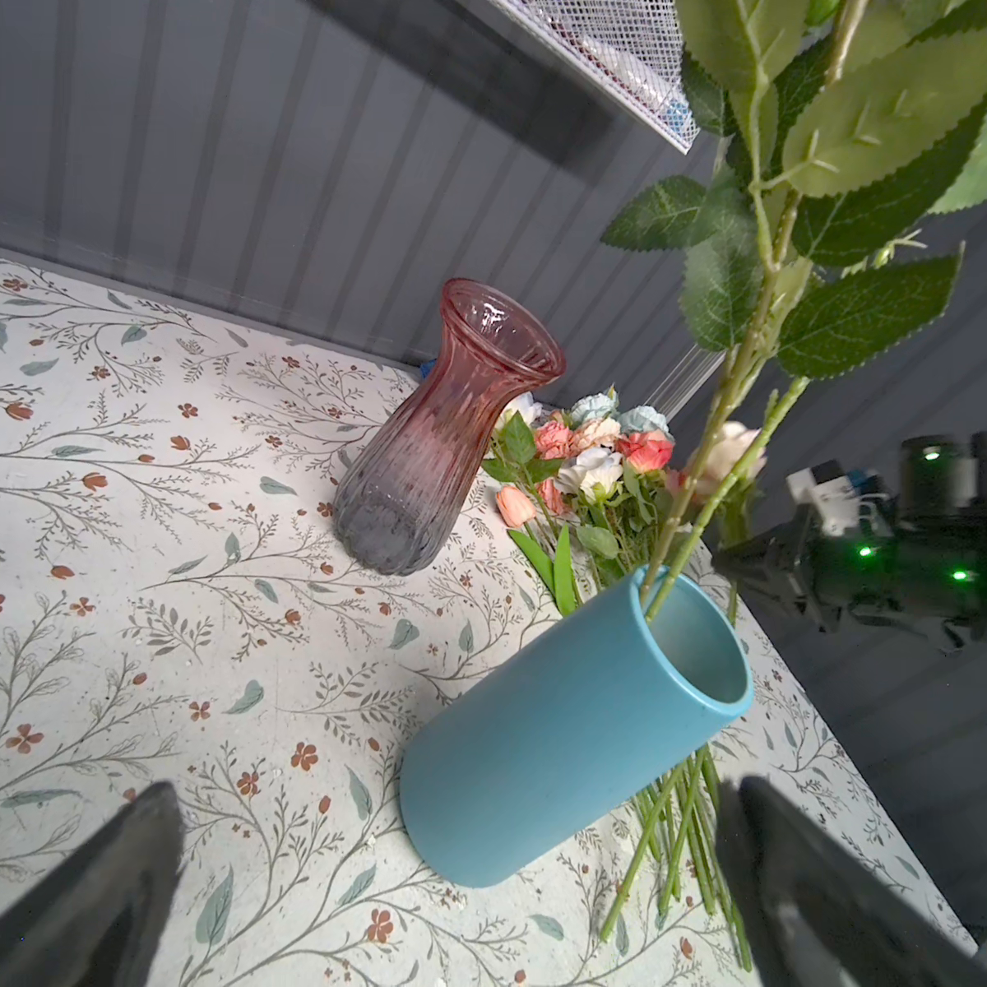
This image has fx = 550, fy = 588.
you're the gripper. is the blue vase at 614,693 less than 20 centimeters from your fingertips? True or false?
True.
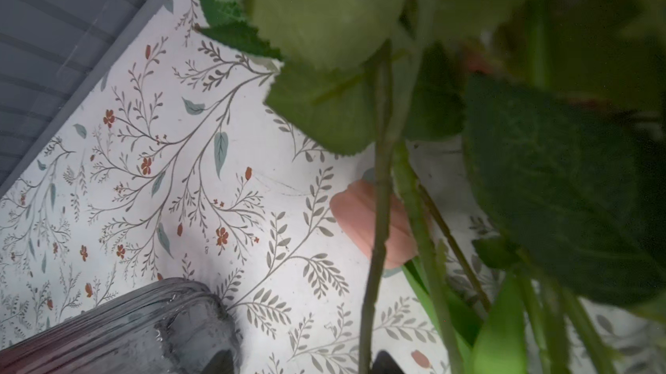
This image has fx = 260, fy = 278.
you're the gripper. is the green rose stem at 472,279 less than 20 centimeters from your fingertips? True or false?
True.
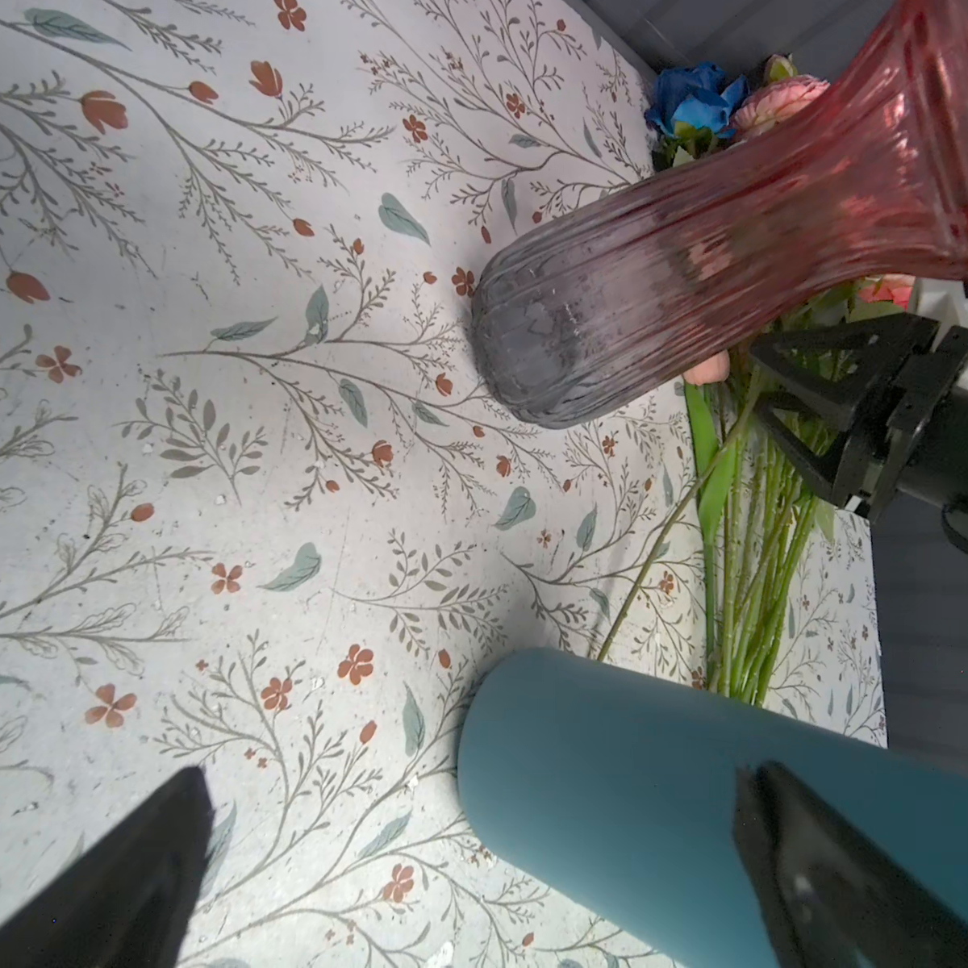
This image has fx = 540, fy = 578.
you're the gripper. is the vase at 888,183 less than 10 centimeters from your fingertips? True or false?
False.
